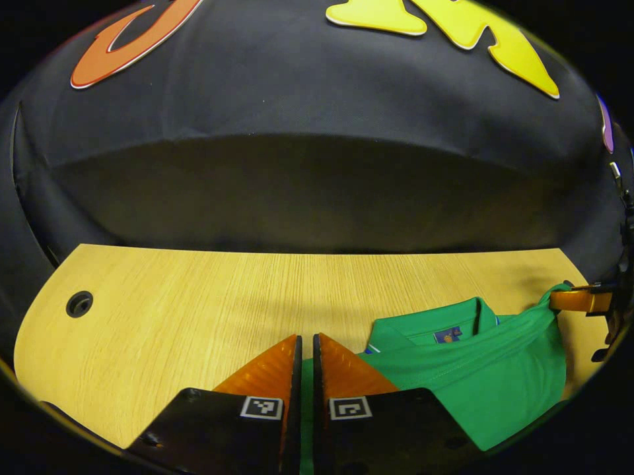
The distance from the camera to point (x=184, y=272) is 26 centimetres.
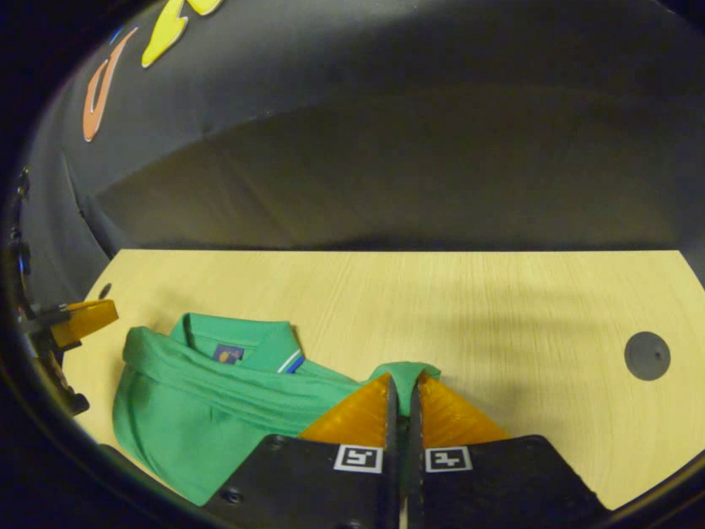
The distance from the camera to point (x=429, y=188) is 21 centimetres.
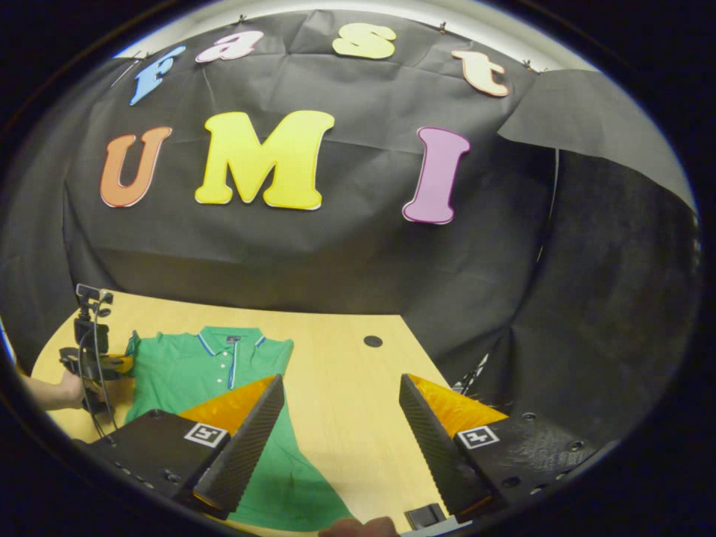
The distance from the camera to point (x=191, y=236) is 54 centimetres.
